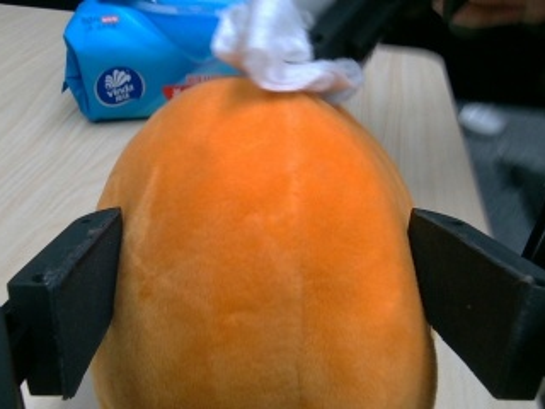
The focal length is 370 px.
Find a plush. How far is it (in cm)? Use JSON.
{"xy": [268, 319], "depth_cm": 7.0}
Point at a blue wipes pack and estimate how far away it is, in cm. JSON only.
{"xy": [140, 55], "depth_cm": 26.2}
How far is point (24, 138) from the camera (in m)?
0.281
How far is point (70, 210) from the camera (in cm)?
22.9
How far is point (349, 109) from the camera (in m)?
0.315
